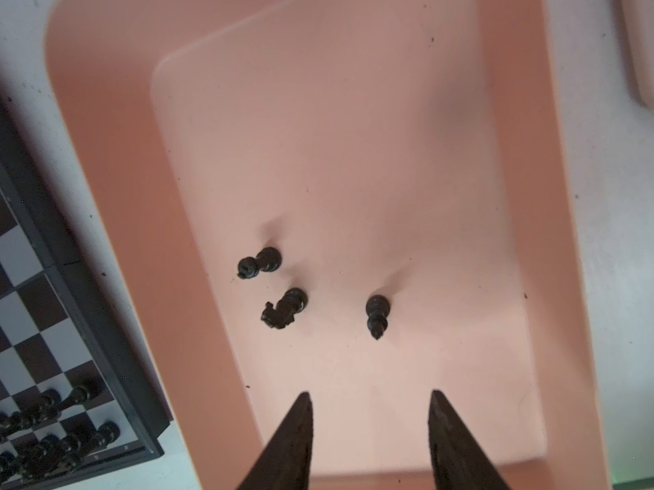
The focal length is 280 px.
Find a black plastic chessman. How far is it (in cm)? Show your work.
Position in the image: (265, 262)
Opposite edges: (237, 275), (279, 254)
Size in the image = sqrt((279 - 237)^2 + (275 - 254)^2) = 47 px
True size: about 2.5 cm
Distance from the camera = focal length * true size / size in the image = 280 * 2.5 / 47 = 14.9 cm
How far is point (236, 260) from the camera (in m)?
0.162
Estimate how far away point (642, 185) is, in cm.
12.2
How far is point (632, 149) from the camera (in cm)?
12.0
